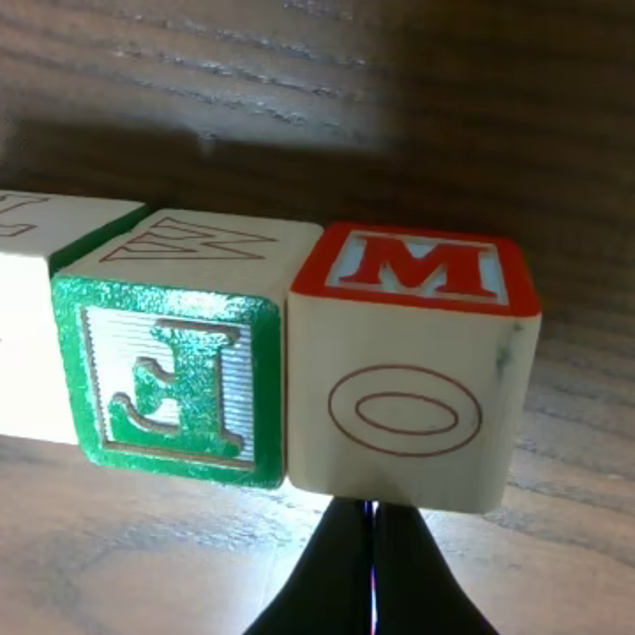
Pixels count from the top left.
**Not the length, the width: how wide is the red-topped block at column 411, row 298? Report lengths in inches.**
1.1

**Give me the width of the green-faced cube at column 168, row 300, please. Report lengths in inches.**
1.1

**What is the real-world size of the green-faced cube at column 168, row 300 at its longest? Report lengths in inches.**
1.5

